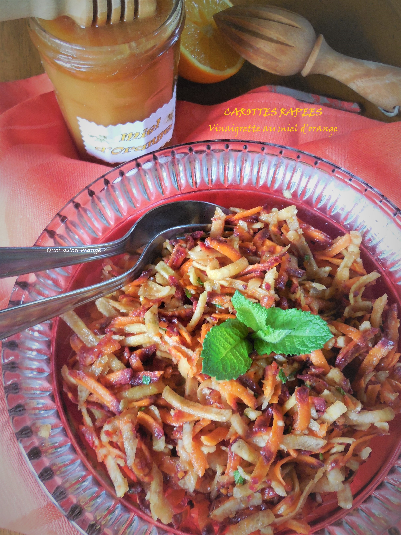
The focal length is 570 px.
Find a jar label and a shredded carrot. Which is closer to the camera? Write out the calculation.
Jar label: at (129, 136), depth ≈ 36.9 cm
Shredded carrot: at (302, 408), depth ≈ 27.4 cm
Compare the depths: 27.4 < 36.9
Closer: shredded carrot
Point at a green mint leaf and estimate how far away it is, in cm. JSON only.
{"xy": [281, 328], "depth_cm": 28.5}
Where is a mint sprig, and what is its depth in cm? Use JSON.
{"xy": [263, 337], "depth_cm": 28.9}
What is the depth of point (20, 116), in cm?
39.5
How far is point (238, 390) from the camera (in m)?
0.278
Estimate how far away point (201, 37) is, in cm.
42.7
